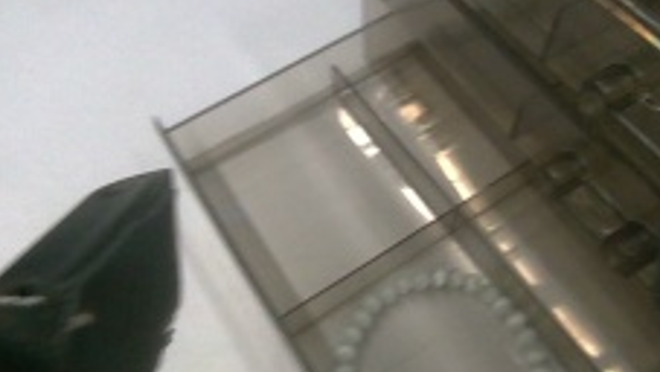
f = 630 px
- Quick one: the point at (x=91, y=265) nearer the lens than the point at (x=71, y=149)? Yes or no?
- yes
- Work out how far the point at (x=629, y=254) is from the point at (x=65, y=280).
- 13.0 centimetres
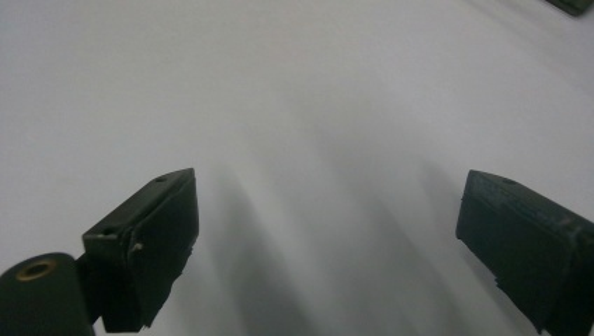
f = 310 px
- Quick one: the point at (x=170, y=18) nearer the lens than the point at (x=441, y=116)? Yes or no?
- no
- Work out how far the point at (x=310, y=198) is from the point at (x=513, y=74).
- 12.3 centimetres
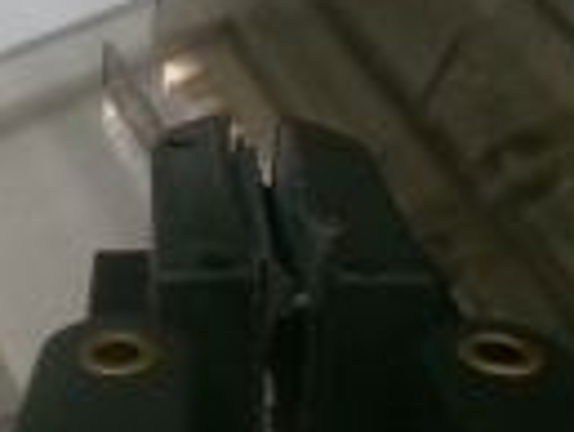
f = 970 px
- Quick one: the point at (x=95, y=100) nearer the lens than the point at (x=340, y=104)? Yes or no?
- no
- Work out how far the point at (x=513, y=358) is from the point at (x=340, y=104).
- 12.4 centimetres
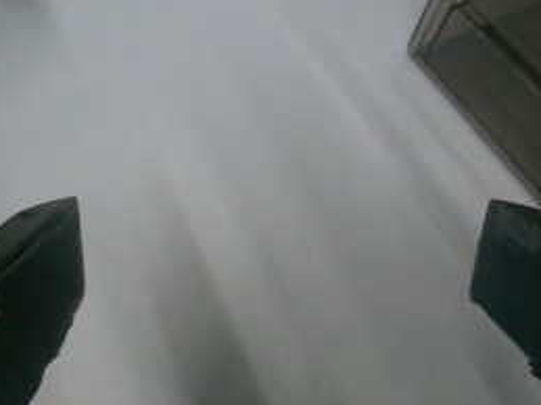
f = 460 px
- Quick one: the point at (x=466, y=136) nearer the lens than the point at (x=506, y=32)? Yes or no?
- no
- Work out how far the point at (x=328, y=251) is from the point at (x=176, y=184).
- 6.2 centimetres
